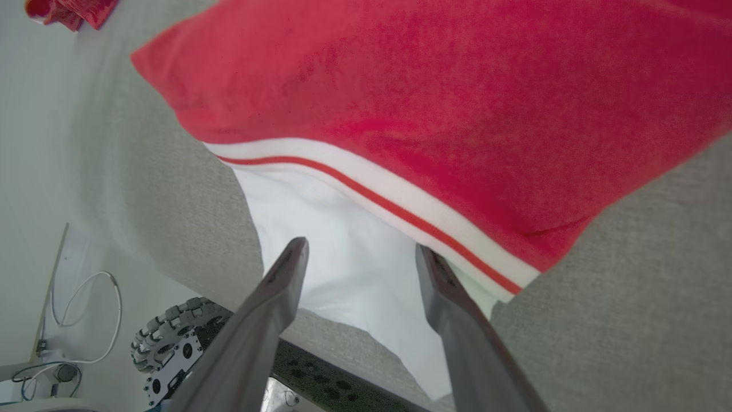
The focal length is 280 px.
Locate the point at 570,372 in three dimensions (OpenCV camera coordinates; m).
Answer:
(0.080, 0.056, 0.106)

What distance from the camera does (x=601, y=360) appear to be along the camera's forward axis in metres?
0.102

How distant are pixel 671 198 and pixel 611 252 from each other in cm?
2.7

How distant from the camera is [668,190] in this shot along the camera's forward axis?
0.098 metres

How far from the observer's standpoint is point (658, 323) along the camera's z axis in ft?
0.314

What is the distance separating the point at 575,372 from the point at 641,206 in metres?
0.068

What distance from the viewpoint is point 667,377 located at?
0.305ft

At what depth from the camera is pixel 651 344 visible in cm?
9.6

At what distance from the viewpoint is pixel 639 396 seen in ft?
0.316

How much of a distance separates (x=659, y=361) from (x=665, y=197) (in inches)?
2.34

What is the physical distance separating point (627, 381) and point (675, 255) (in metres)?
0.049

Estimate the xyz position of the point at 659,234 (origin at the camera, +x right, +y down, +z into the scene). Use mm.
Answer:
(107, 3, 98)

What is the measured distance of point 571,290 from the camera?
10.9cm

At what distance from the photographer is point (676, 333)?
93 mm

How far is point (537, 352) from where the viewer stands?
0.363ft

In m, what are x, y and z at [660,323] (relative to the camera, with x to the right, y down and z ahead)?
(0.106, 0.034, 0.095)

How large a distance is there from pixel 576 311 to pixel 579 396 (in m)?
0.033
